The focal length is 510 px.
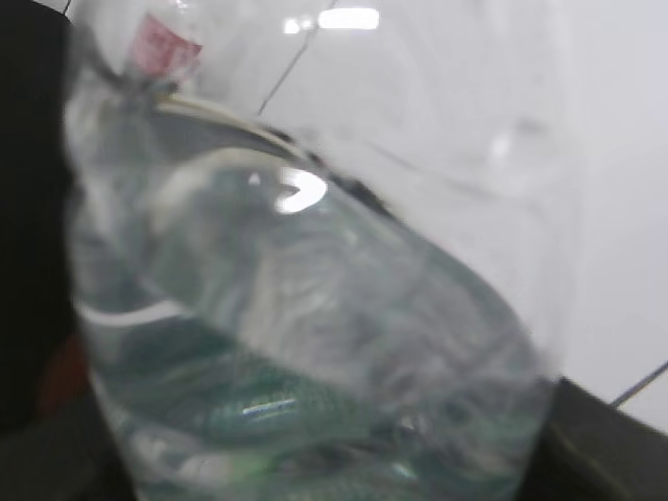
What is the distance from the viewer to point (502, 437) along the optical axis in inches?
3.10

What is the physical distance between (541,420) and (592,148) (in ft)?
1.034

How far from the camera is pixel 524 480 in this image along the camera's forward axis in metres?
0.070

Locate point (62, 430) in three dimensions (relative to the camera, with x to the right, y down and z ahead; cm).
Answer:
(-3.8, 2.8, 7.2)

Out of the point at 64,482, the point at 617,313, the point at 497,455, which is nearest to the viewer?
the point at 64,482

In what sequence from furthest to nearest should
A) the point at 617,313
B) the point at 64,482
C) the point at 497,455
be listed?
the point at 617,313, the point at 497,455, the point at 64,482

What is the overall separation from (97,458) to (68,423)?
0.014 meters

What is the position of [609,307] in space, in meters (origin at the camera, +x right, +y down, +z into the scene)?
(0.183, 0.051, 0.346)

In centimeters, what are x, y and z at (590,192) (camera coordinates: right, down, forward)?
(16.9, -2.6, 34.4)

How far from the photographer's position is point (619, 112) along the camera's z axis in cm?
33.3

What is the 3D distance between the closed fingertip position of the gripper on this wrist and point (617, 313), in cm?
29.3

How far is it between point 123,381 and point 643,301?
0.346 meters

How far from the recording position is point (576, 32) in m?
0.337

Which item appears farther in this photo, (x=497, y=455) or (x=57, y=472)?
(x=497, y=455)

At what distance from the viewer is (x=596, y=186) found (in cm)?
34.2

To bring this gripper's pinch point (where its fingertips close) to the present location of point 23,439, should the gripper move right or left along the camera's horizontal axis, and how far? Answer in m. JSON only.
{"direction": "left", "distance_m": 0.041}

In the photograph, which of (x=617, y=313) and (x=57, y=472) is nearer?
(x=57, y=472)

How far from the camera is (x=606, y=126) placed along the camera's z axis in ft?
1.104

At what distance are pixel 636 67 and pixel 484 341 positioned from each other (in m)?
0.308

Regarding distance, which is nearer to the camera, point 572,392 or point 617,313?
point 572,392

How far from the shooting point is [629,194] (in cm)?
33.6

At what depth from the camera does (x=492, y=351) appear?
0.093 metres

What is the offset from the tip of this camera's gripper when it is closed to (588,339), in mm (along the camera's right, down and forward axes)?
(173, 48, 231)

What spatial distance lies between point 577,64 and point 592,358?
7.78 inches

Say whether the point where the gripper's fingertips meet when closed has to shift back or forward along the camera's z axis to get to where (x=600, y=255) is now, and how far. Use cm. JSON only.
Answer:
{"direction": "forward", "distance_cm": 22.4}

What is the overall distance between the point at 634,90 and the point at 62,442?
14.35 inches

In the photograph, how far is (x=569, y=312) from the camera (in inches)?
13.94
